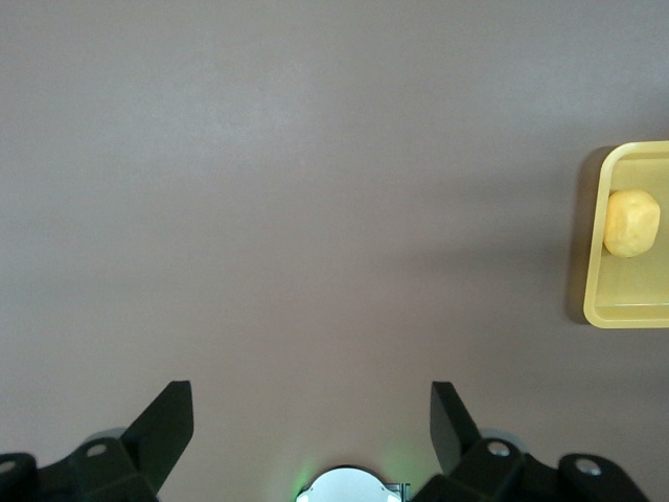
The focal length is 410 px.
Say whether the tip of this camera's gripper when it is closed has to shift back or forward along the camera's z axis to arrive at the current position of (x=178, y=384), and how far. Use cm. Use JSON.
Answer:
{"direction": "back", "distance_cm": 2.1}

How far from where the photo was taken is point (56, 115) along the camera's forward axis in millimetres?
578

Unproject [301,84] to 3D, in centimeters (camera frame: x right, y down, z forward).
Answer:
(-4.9, -23.0, 54.3)

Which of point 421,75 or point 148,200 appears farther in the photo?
point 148,200

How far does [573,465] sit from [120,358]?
2.375 feet

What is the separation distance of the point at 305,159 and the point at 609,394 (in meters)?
0.59

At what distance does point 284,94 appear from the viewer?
548 mm

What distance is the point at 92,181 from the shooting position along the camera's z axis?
1.967 feet

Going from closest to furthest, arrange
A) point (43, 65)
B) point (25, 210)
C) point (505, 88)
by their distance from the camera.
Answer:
point (505, 88) → point (43, 65) → point (25, 210)

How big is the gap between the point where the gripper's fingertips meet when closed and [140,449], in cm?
6.8

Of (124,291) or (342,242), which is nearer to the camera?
(342,242)

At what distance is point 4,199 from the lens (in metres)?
0.62

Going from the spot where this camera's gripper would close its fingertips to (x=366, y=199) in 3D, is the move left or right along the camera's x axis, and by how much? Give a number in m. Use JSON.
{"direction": "right", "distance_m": 0.051}

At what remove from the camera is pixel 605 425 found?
2.081 feet

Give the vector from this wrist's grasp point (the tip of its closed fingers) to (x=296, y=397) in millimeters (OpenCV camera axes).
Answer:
(-58, 172, 502)

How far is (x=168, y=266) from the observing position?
0.62 meters

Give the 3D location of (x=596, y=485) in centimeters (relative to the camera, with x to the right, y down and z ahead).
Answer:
(5.8, 5.1, 9.0)

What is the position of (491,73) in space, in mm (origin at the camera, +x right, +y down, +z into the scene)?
(200, -236, 523)

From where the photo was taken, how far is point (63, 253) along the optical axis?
0.63 metres

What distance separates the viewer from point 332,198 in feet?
1.90

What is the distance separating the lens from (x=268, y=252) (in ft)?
1.99

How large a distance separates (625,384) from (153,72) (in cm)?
83.0

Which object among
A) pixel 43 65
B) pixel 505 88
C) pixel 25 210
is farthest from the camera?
pixel 25 210

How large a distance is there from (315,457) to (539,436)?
372 millimetres

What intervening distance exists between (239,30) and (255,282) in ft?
1.15

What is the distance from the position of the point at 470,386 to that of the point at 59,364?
688 mm

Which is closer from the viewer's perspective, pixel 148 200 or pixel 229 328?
pixel 148 200
